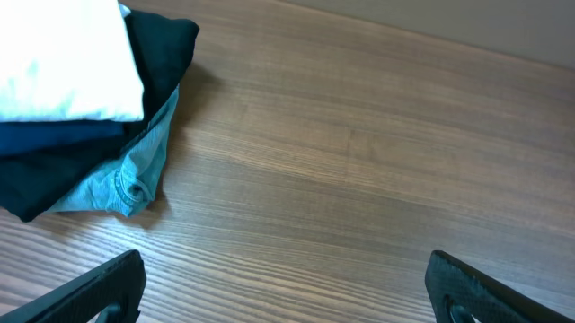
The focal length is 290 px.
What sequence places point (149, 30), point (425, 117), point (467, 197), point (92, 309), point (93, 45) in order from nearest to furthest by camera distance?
point (92, 309) → point (93, 45) → point (149, 30) → point (467, 197) → point (425, 117)

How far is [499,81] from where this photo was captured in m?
0.552

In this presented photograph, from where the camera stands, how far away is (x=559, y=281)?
0.376 m

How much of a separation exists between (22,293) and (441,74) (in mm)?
679

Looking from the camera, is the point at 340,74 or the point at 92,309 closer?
the point at 92,309

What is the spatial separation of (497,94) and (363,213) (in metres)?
0.375

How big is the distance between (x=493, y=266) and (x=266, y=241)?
0.296m

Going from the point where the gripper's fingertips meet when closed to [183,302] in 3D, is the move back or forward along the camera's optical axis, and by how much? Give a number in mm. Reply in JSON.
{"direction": "forward", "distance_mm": 215}

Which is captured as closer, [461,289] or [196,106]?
[461,289]

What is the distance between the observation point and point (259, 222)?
0.363 metres

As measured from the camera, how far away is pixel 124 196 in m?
0.300

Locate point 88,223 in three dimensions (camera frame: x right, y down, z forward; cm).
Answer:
(-23.2, 7.2, 33.5)

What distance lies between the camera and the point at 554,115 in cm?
52.7

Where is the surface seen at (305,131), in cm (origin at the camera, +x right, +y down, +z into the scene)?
(2.6, -4.6, 43.8)

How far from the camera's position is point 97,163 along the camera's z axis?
32.0cm

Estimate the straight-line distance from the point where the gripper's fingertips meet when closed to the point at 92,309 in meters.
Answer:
0.053

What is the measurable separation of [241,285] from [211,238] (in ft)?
0.213

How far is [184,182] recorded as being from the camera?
375 mm

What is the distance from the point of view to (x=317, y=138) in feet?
1.426

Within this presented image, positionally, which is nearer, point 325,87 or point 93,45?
point 93,45

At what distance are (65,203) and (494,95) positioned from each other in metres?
0.681

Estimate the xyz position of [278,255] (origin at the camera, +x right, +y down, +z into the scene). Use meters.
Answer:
(-0.012, 0.111, 0.346)

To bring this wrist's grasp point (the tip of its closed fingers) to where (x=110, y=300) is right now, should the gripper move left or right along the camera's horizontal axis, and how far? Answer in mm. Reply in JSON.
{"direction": "left", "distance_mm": 47}

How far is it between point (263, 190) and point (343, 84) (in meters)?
0.239

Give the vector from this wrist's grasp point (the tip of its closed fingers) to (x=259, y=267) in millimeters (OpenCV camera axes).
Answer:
(-32, 89, 242)

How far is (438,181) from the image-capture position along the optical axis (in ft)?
1.396

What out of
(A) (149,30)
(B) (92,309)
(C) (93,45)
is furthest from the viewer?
(A) (149,30)
